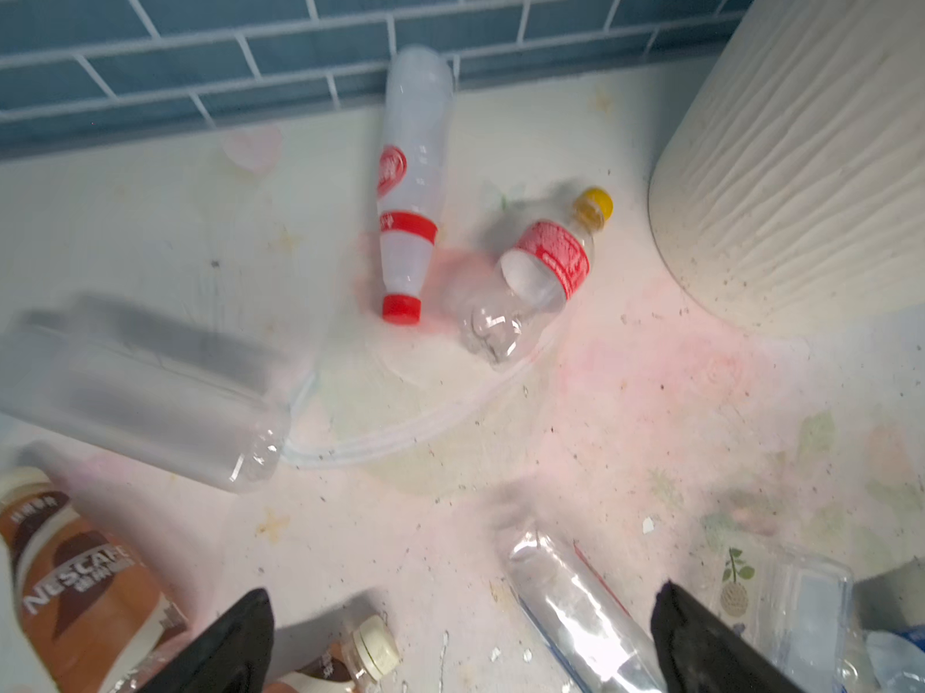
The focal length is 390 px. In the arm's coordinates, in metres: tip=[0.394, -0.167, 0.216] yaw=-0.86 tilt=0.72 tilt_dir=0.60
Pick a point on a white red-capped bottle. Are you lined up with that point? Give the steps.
White red-capped bottle: at (420, 78)
Spot straight below the gripper: (438, 513)
Error right in the image ≈ -0.020 m
Error up in the image ≈ 0.321 m
Image right, in the arm's axes = (cos(yaw), sin(yaw)) = (cos(-0.86), sin(-0.86)) = (0.652, -0.758)
Image up, in the arm's axes = (-sin(yaw), cos(yaw)) = (0.758, 0.652)
Move = error right × image right + error up × image up = -0.020 × (0.652, -0.758) + 0.321 × (0.758, 0.652) = (0.230, 0.224) m
Goal = tip + move = (0.394, -0.167) + (0.230, 0.224) = (0.624, 0.057) m
Distance to move = √(0.230² + 0.224²) = 0.321 m
Lined up (within 0.02 m)? 0.321 ≥ 0.02, so no
